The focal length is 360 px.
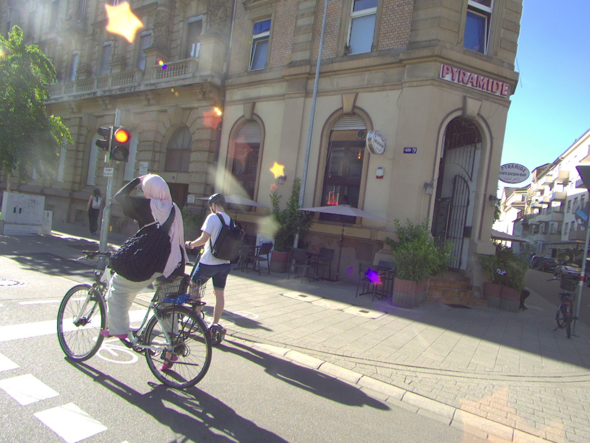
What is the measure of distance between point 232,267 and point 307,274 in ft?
21.6

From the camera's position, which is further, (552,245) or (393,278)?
(552,245)

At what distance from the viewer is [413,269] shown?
806 centimetres

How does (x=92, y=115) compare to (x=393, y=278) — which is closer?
(x=393, y=278)

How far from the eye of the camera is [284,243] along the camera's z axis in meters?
11.2

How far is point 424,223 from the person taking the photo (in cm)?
969

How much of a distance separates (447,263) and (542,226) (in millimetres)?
62292

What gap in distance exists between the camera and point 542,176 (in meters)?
64.1

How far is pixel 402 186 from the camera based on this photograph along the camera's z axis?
32.4 feet

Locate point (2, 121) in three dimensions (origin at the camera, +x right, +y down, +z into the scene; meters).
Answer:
(-10.26, -3.37, 13.34)

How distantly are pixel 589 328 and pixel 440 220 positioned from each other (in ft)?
15.6

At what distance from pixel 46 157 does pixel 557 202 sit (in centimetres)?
5977

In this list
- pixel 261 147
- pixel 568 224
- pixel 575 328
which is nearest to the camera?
pixel 575 328

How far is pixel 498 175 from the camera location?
10.3 meters

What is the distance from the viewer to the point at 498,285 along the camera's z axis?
9658mm

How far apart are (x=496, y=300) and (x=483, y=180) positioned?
323cm

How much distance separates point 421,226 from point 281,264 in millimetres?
4191

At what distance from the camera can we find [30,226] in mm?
13789

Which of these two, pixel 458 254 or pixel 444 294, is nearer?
pixel 444 294

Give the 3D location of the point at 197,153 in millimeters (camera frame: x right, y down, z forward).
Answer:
(-3805, -2574, 14562)

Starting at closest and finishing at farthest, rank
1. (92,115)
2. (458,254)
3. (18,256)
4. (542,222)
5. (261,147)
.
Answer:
(18,256), (458,254), (261,147), (92,115), (542,222)

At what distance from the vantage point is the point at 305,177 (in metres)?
11.3

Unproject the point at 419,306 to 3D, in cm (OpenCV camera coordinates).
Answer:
(295, 193, 841)
